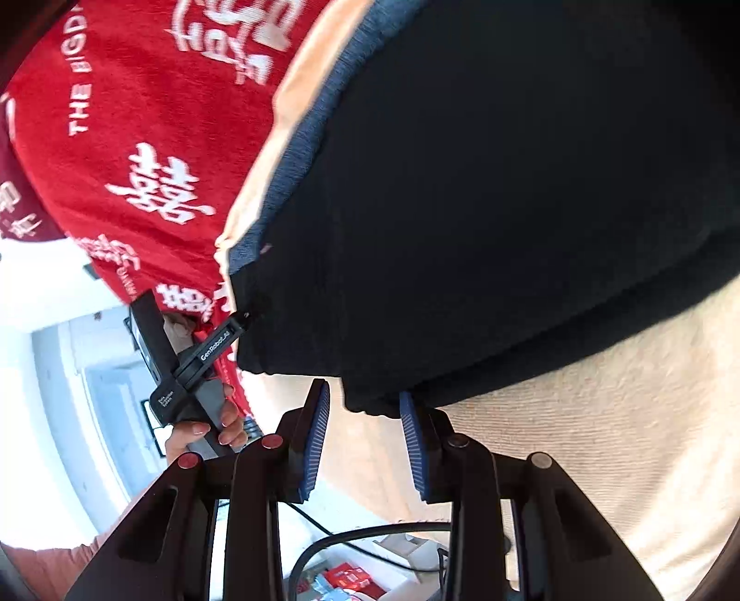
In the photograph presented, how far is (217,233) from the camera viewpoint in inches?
22.60

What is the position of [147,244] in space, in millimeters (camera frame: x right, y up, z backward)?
(-559, 180, -570)

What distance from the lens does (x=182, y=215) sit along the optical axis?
488 millimetres

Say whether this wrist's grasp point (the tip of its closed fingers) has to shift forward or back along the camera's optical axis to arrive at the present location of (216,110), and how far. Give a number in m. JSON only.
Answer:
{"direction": "forward", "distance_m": 0.129}

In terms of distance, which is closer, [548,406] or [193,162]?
[548,406]

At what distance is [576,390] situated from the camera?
0.08m

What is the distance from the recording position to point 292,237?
227mm

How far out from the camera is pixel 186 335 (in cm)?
118.9

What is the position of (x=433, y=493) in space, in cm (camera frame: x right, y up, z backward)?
(2.0, -5.0, -6.6)

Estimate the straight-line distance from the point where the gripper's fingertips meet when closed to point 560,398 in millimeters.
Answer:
87

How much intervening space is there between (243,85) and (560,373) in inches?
15.14

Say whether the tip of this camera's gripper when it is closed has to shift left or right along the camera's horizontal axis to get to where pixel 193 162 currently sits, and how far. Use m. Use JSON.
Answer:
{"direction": "left", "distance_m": 0.271}

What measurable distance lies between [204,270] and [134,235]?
23.7cm

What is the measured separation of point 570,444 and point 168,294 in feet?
3.96

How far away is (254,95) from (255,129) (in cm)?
6.3

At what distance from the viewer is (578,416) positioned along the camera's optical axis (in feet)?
0.27

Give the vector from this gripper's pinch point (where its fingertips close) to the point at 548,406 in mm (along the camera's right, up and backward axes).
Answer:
(75, -1, 35)

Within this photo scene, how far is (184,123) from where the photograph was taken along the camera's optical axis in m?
0.27

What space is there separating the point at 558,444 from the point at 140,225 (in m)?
0.77

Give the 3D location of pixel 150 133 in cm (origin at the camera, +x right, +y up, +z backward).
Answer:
(-31.1, 26.4, -26.5)

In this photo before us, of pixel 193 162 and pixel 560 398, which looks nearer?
pixel 560 398

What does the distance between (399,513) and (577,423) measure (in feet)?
0.71

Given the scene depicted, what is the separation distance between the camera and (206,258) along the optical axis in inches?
25.96

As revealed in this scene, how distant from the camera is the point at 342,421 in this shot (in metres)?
0.27
